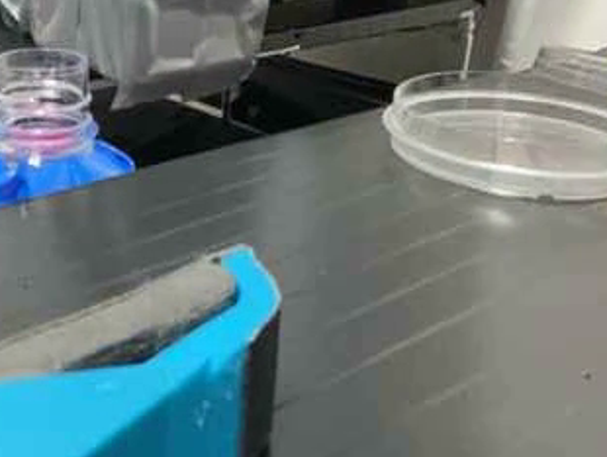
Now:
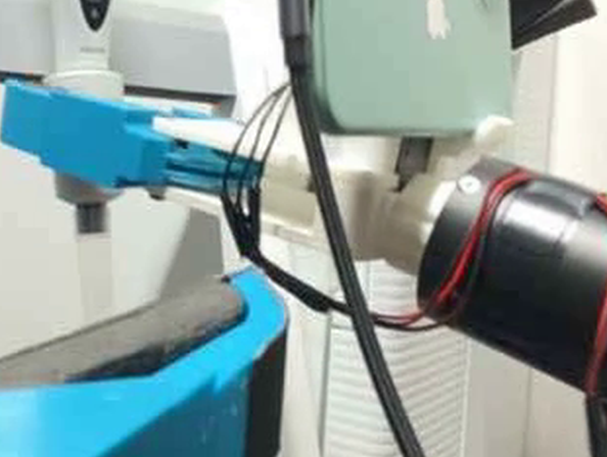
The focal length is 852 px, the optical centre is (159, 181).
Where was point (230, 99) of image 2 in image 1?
out of view
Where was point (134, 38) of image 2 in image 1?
out of view
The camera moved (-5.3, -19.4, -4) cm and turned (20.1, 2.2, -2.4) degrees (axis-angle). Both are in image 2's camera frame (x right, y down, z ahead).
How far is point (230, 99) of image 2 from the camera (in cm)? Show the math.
Same point in image 1: out of view, so can't triangulate
Estimated depth ≈ 50.1 cm
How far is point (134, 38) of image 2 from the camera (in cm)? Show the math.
Same point in image 1: out of view, so can't triangulate
Estimated depth ≈ 45.6 cm
